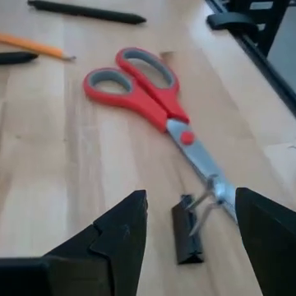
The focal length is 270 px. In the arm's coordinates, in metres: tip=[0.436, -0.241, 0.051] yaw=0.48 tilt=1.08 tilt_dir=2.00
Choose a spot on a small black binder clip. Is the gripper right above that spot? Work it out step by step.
Small black binder clip: pixel (188, 233)
Spot straight below the gripper: (175, 245)
Offset right in the image ≈ 0.007 m
Offset up in the image ≈ 0.004 m
Image right, in the arm's axes = (cos(yaw), sin(yaw)) = (cos(0.48), sin(0.48)) = (0.887, 0.462)
Image up, in the arm's axes = (-sin(yaw), cos(yaw)) = (-0.462, 0.887)
Move = offset right × image right + offset up × image up = 0.007 × (0.887, 0.462) + 0.004 × (-0.462, 0.887) = (0.004, 0.007) m
Goal = tip + move = (0.436, -0.241) + (0.004, 0.007) = (0.440, -0.234) m
Distance to move = √(0.004² + 0.007²) = 0.008 m
Lined up (within 0.02 m)? 0.008 < 0.02, so yes
